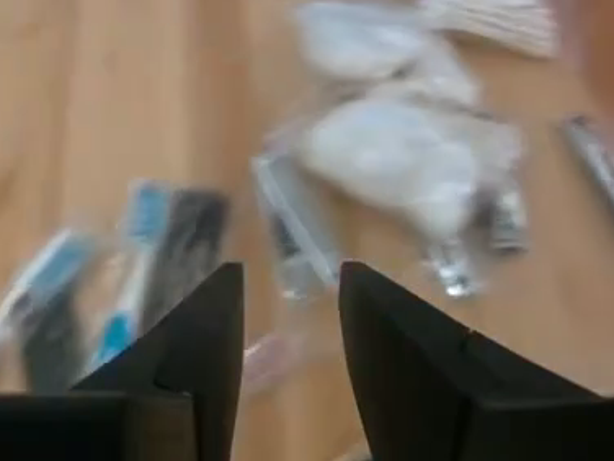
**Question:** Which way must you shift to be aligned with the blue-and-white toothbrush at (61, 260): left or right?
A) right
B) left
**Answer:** B) left

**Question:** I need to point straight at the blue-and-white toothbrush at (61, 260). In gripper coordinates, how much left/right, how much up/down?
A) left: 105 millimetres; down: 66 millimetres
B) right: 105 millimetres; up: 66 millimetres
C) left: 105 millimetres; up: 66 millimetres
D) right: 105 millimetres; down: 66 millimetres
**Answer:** A) left: 105 millimetres; down: 66 millimetres

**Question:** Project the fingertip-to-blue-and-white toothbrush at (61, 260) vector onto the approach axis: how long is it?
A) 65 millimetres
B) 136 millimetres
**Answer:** B) 136 millimetres

